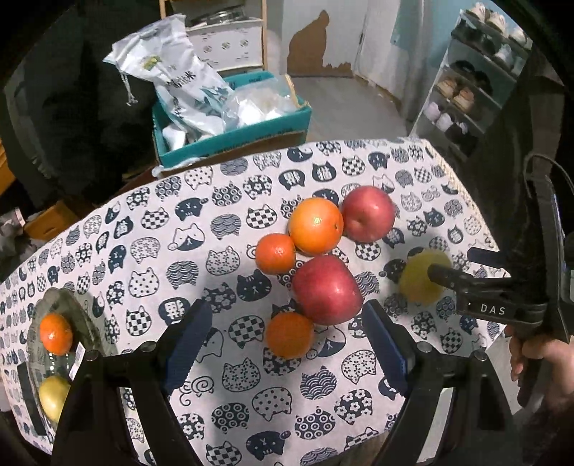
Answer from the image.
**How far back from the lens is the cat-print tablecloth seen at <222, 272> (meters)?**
0.252 meters.

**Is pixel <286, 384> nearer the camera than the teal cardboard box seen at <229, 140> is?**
Yep.

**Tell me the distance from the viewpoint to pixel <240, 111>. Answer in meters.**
0.419 meters.

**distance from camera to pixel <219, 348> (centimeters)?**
20.9 centimeters.

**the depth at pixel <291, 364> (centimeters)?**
21.2 centimeters.

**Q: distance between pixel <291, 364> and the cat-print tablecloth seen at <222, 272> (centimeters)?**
13.2 centimeters.

